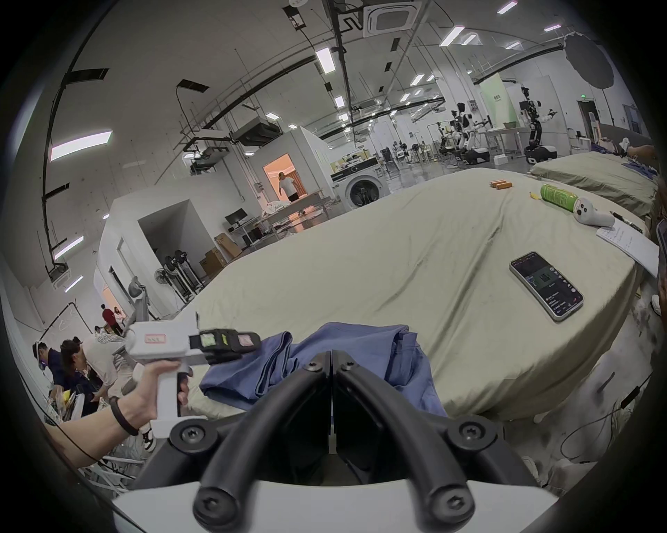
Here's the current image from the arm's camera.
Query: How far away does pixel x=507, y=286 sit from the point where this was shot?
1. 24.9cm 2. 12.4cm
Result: 1.
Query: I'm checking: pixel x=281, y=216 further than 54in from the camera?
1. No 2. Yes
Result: 2.
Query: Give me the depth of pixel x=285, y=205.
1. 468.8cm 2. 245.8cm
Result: 2.
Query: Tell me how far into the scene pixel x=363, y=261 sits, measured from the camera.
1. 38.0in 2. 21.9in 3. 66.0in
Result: 2.
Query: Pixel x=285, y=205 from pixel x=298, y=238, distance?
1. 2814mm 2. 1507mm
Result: 2.
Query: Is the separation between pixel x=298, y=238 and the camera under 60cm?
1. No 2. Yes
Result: 1.
